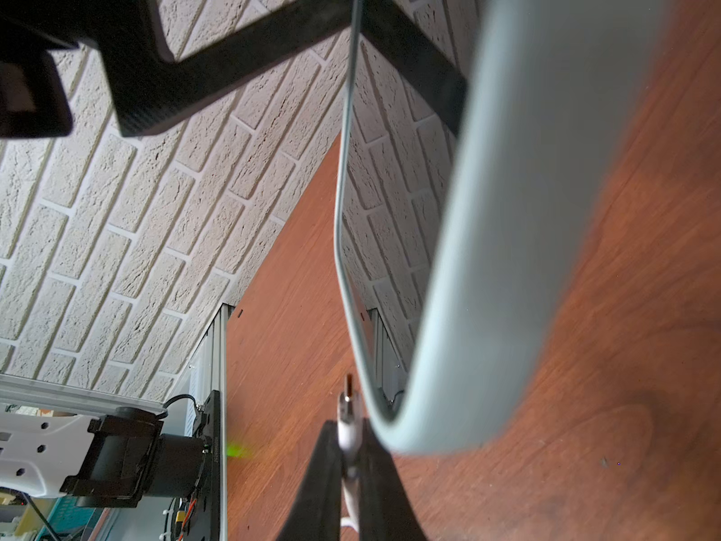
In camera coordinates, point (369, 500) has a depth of 65 mm.
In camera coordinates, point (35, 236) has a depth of 473 mm.
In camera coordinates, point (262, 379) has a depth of 385 mm.
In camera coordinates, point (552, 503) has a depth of 133 mm.
